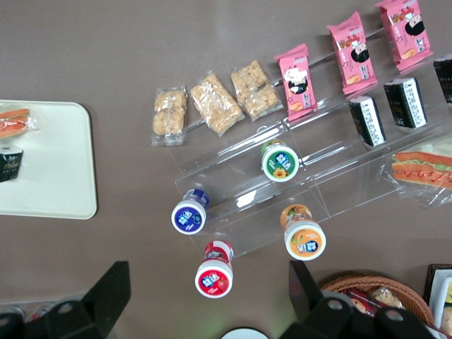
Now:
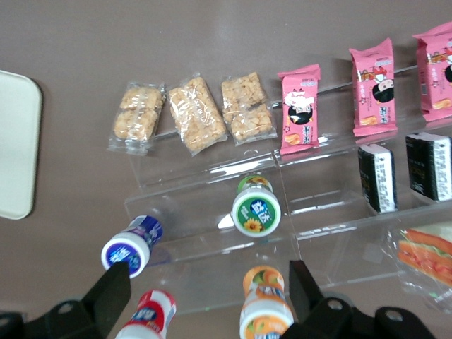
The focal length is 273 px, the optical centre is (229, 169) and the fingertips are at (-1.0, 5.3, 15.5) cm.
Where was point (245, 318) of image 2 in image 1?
[288, 235]
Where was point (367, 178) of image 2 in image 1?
[359, 122]
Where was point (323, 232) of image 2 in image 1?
[334, 169]
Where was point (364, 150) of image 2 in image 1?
[353, 102]
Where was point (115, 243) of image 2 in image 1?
[180, 208]
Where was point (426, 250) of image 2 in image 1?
[410, 164]
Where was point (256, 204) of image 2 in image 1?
[279, 156]
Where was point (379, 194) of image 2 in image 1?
[370, 132]
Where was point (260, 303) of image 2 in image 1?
[296, 223]
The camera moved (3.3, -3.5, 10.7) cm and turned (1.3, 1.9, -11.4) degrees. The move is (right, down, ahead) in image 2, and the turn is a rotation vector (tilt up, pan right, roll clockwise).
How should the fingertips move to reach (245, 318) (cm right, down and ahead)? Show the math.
Match in image 1: (288, 235)
Lens distortion: small
Corrected for the turn = (288, 235) rotated by (-1.3, -1.9, 11.4) degrees = (264, 251)
Parallax in y = 251 − 318 = -67 px
Pixels from centre = 251 − 169 = 82 px
Depth = (focal length × move down − pixels from centre × move ahead) ÷ parallax = (273 × (-3.5) − 82 × 10.7) ÷ (-67) = (-955.5 − 877.4) ÷ (-67) = -1832.9 ÷ (-67) = 27.4 cm
Right of the camera = (x − centre x) × depth ÷ focal length = (245 − 229) × 27.4 ÷ 273 = 1.6 cm
Down from the camera = (y − centre y) × depth ÷ focal length = (318 − 169) × 27.4 ÷ 273 = 15.0 cm
From the fingertips = (right, down, depth) − fingertips = (1.6, 15.0, 27.4) − (-1.0, 5.3, 15.5) = (2.6, 9.7, 11.9) cm
Between the fingers? no
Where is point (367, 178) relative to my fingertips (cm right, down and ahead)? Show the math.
Match in image 1: (359, 122)
Lens distortion: small
Corrected for the turn = (359, 122) rotated by (-1.3, -1.9, 11.4) degrees = (354, 154)
Parallax in y = 154 − 178 = -24 px
Pixels from centre = 154 − 169 = -15 px
Depth = (focal length × move down − pixels from centre × move ahead) ÷ parallax = (273 × (-3.5) − (-15) × 10.7) ÷ (-24) = (-955.5 − (-160.5)) ÷ (-24) = -795 ÷ (-24) = 33.1 cm
Right of the camera ≈ 16.9 cm
Down from the camera ≈ 1.0 cm
From the fingertips = (right, down, depth) − fingertips = (16.9, 1.0, 33.1) − (-1.0, 5.3, 15.5) = (17.9, -4.3, 17.6) cm
Between the fingers? no
